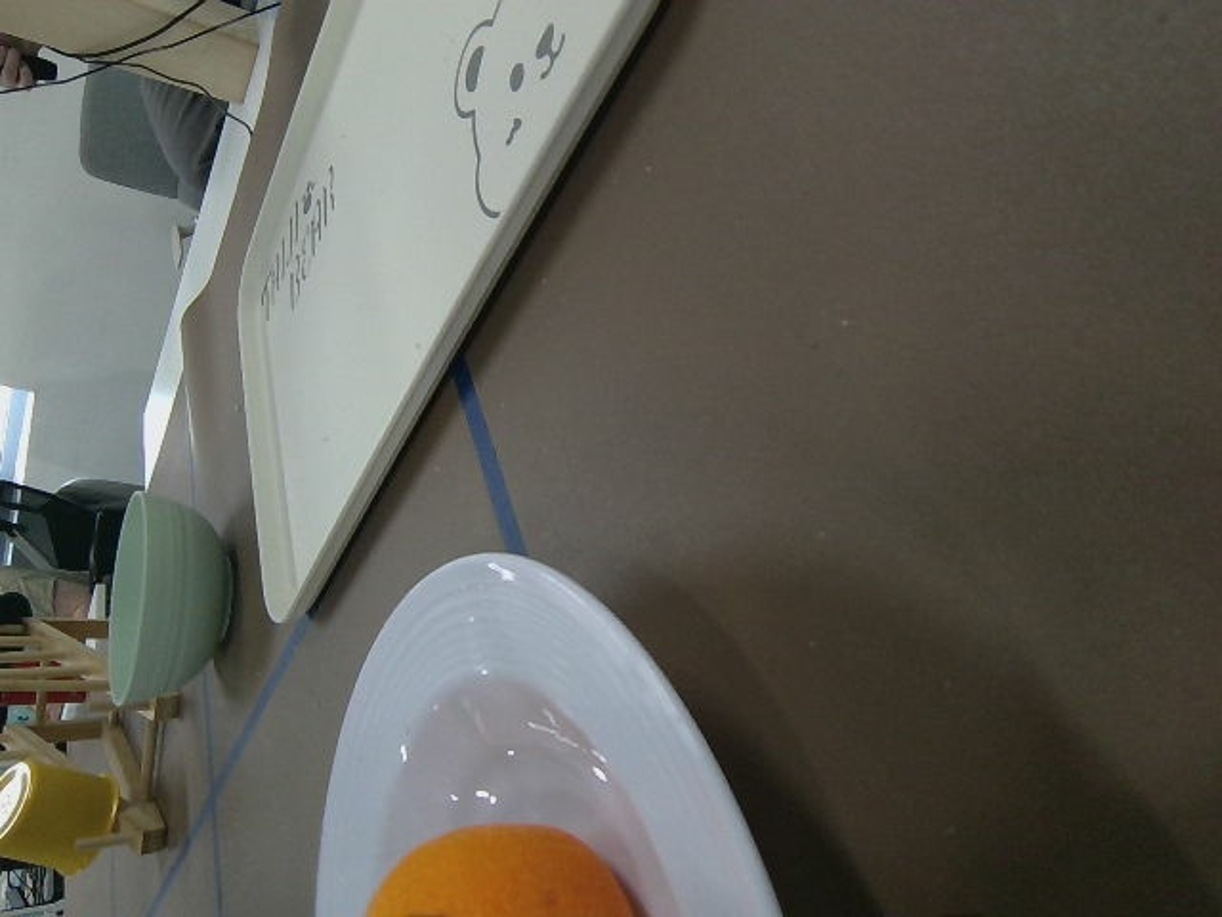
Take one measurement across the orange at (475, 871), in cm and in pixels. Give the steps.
Actual size ≈ 5.1 cm
Endpoints: (392, 871), (611, 871)
Size in the image = 611 - 392 = 219 px
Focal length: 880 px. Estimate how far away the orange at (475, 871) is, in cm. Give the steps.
Distance = focal length * actual size / size in the image = 880 * 5.1 / 219 = 20.5 cm
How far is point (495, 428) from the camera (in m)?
0.297
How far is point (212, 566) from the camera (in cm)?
54.3
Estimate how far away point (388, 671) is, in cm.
26.5
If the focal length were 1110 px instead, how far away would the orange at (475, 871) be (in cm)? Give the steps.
Distance = focal length * actual size / size in the image = 1110 * 5.1 / 219 = 25.8 cm
